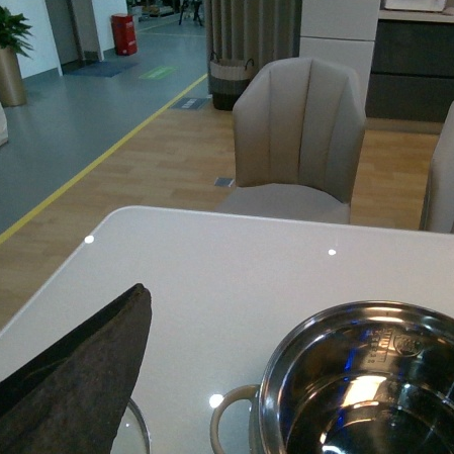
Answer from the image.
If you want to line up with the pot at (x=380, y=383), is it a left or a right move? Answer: Right, as far as I can tell.
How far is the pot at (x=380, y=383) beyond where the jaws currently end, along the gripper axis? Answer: The pot at (x=380, y=383) is 18.9cm ahead.
